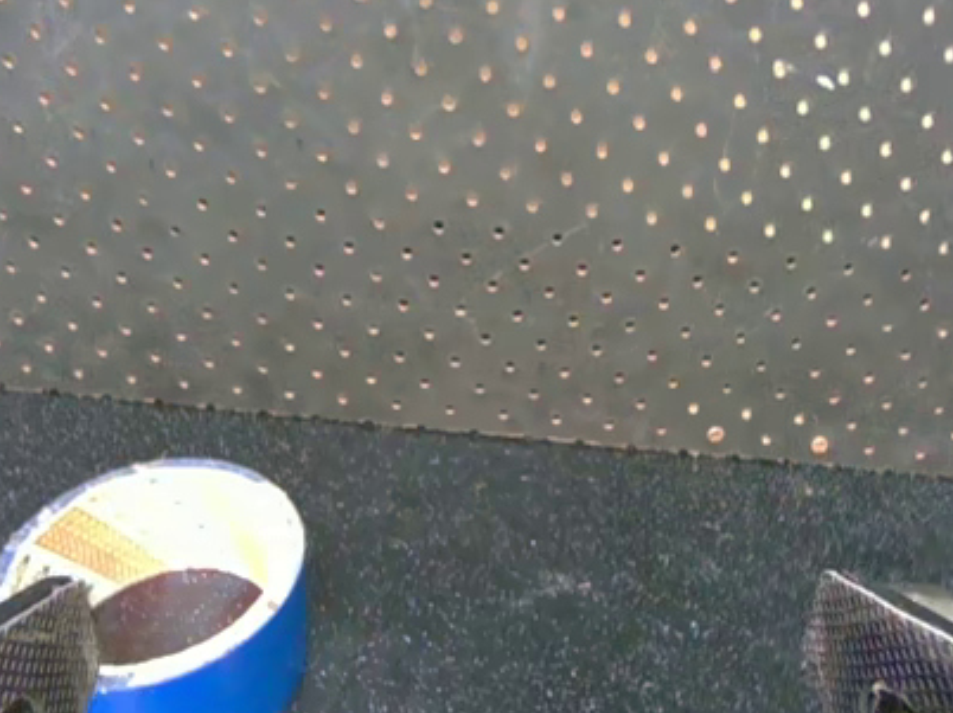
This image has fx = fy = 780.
The distance from the camera to the blue tape roll at pixel x=150, y=607 is 276 mm.
Relative to where the jaws point in the wrist view, the blue tape roll at pixel x=150, y=607 is 137 mm down.
Relative to the end effector, the blue tape roll at pixel x=150, y=607 falls on the left.
